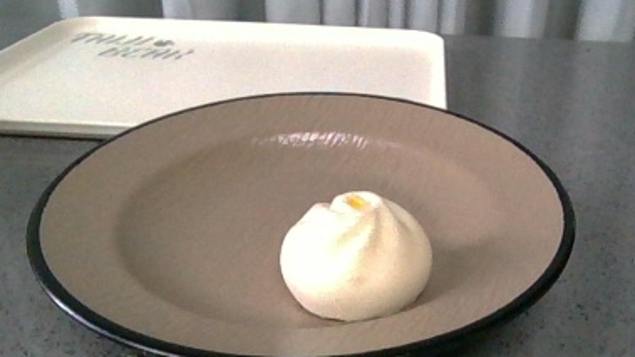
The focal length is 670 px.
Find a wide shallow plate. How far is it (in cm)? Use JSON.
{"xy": [144, 225], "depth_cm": 30.3}
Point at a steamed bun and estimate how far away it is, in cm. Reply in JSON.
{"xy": [356, 257], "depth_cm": 23.7}
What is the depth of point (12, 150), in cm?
43.9
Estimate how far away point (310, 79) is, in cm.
56.9
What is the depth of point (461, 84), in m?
0.578
